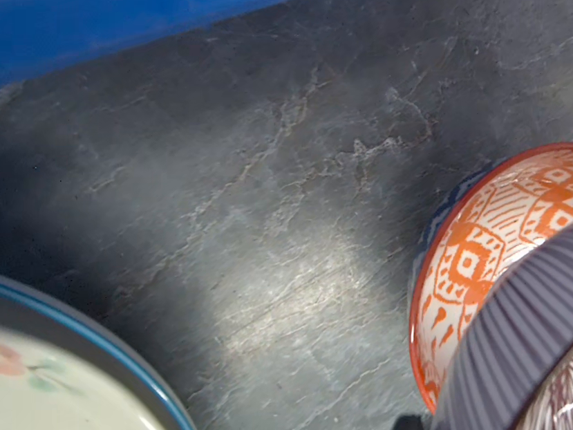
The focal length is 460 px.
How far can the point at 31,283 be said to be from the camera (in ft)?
0.671

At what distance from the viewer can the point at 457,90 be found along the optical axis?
0.192 meters

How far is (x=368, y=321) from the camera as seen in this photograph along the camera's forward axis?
0.219 m

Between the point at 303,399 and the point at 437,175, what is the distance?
0.368ft

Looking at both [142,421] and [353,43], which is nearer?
[142,421]

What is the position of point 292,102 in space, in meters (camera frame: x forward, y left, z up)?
(0.191, -0.004, 0.042)

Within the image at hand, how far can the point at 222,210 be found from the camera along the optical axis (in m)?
0.201

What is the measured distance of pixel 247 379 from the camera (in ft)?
0.727

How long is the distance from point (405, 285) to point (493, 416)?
15.0 cm

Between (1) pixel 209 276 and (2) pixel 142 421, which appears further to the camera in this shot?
(1) pixel 209 276

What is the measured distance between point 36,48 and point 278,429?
18.3 centimetres

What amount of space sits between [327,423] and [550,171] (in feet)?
0.500

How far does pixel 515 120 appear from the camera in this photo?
0.197 meters

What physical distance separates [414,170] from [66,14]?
144mm

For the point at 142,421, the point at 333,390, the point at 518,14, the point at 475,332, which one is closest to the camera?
the point at 475,332

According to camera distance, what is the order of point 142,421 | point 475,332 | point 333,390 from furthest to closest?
1. point 333,390
2. point 142,421
3. point 475,332

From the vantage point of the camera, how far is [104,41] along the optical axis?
91mm

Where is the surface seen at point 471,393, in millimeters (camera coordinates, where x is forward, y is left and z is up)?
(75, -30, -28)

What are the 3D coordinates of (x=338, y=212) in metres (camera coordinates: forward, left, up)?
(0.204, -0.023, 0.001)

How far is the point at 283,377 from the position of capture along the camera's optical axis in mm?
223

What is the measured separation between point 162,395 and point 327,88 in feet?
0.374

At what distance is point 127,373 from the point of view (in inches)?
6.51

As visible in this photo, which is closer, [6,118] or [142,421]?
[142,421]
